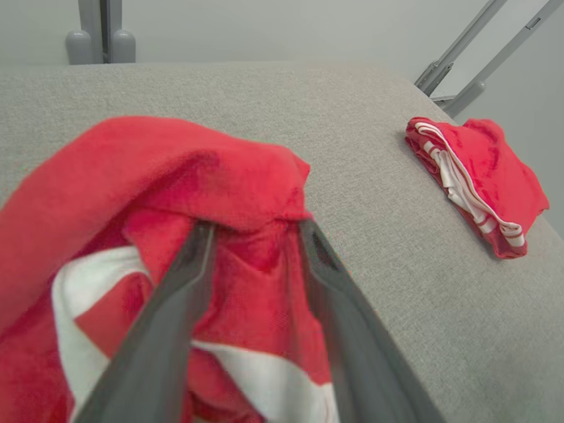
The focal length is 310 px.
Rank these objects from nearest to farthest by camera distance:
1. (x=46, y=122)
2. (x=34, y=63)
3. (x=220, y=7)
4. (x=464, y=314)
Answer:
(x=46, y=122)
(x=464, y=314)
(x=34, y=63)
(x=220, y=7)

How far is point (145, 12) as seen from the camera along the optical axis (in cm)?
48.4

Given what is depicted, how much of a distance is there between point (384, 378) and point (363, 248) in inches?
7.29

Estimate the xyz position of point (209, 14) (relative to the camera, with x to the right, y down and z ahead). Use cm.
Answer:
(-13.0, -35.8, 53.6)

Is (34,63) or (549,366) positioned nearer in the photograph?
(549,366)

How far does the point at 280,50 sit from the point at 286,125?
18.87 inches

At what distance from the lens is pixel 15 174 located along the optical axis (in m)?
0.177

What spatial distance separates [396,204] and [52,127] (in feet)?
0.932

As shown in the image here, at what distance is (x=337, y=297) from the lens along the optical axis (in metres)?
0.077

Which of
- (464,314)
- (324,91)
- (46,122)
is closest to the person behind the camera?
(46,122)

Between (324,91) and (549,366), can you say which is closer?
(549,366)

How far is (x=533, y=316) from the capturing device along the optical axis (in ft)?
0.937

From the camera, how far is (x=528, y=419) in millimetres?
230

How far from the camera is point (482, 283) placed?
278mm

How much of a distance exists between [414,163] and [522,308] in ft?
0.553

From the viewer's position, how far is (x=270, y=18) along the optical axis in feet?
1.978

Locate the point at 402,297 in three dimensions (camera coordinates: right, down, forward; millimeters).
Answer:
(90, 64, 232)

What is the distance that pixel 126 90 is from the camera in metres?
0.255

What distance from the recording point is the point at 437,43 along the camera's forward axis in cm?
91.8

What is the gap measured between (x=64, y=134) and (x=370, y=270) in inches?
9.52

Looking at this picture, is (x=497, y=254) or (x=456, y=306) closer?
(x=456, y=306)

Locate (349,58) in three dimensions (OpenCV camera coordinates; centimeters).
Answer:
(18.1, -40.9, 81.2)

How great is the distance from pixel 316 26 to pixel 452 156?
1.667ft
